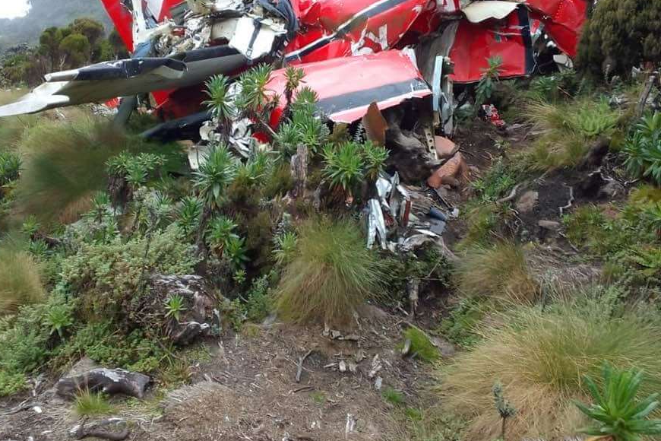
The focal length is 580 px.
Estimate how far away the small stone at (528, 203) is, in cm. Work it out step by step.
Edges: (526, 190), (526, 213)
Real size ≈ 21.3 cm
Apparent size = 213 − 190 = 23 px
Depth = focal length × real size ÷ apparent size = 580 × 21.3 ÷ 23 = 537.1 cm
